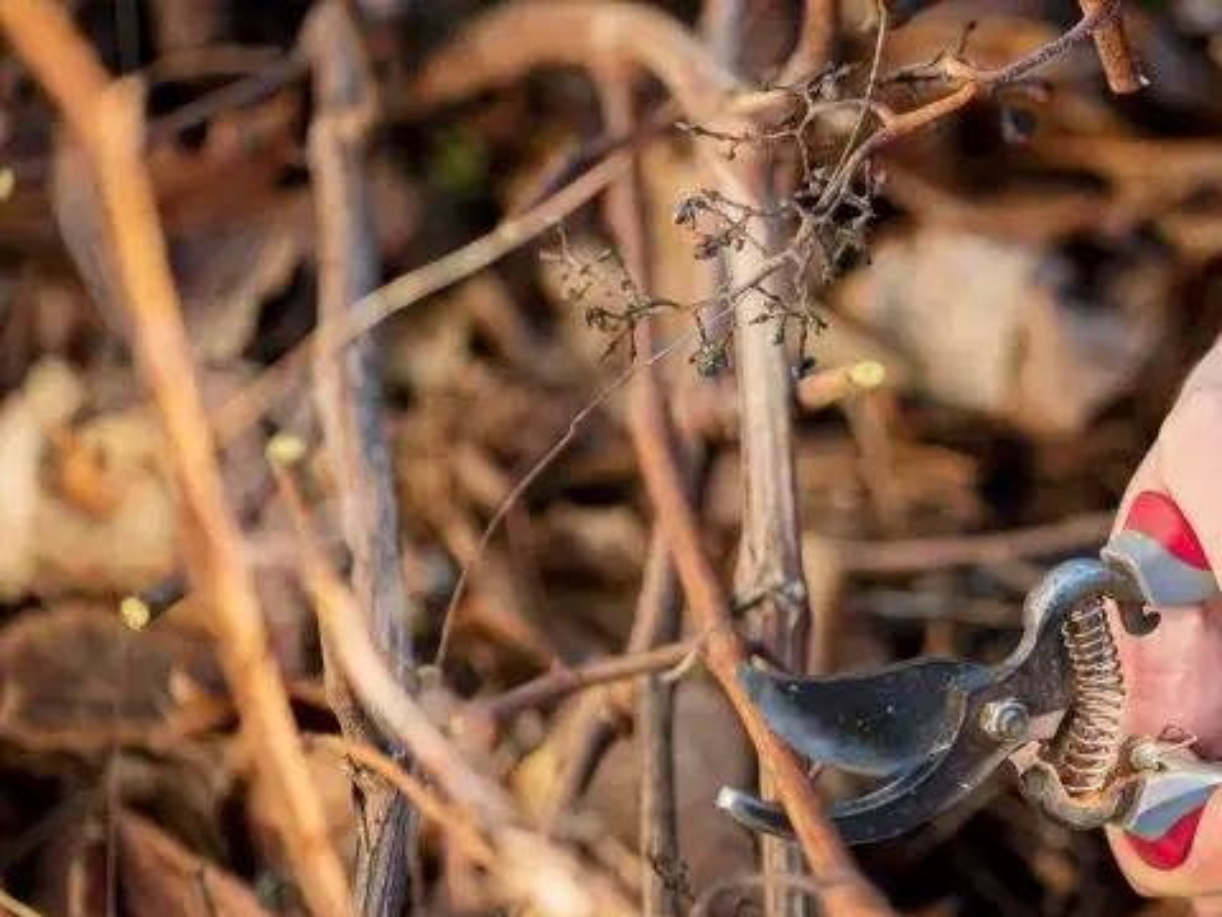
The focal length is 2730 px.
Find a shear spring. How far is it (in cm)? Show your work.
Pixel: (1090, 701)
Edges: (1088, 793), (1093, 602)
Size in pixels = sqrt((1093 - 1088)^2 + (793 - 602)^2) = 191 px
Real size: about 4.3 cm
Distance = focal length * real size / size in pixels = 2730 * 4.3 / 191 = 61.5 cm
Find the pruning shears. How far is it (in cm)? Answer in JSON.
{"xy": [1085, 678], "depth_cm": 61.4}
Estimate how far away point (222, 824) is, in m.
0.74
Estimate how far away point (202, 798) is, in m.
0.74
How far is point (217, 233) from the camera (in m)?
0.91
